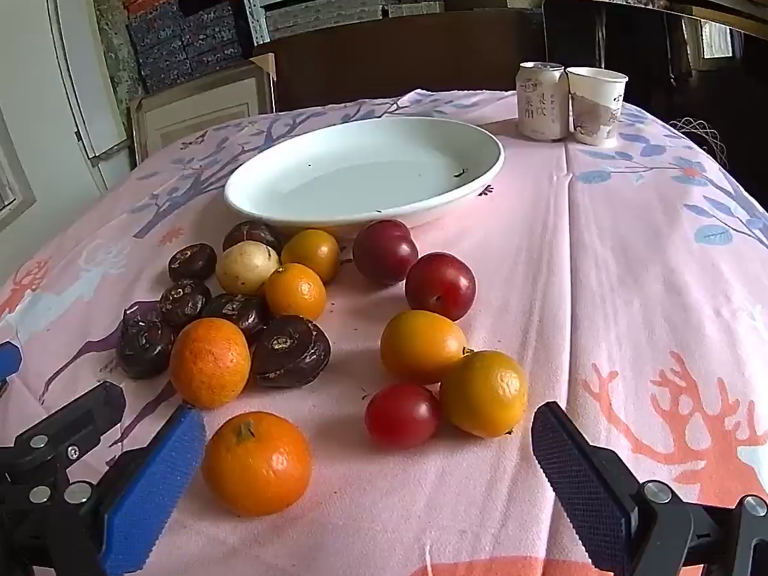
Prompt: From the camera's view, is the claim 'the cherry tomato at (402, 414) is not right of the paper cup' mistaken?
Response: No

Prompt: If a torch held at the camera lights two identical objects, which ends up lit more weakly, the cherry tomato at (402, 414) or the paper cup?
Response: The paper cup

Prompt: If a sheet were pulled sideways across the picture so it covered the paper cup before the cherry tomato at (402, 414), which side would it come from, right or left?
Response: Right

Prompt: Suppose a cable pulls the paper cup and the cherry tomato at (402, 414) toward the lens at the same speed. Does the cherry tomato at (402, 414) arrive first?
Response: Yes

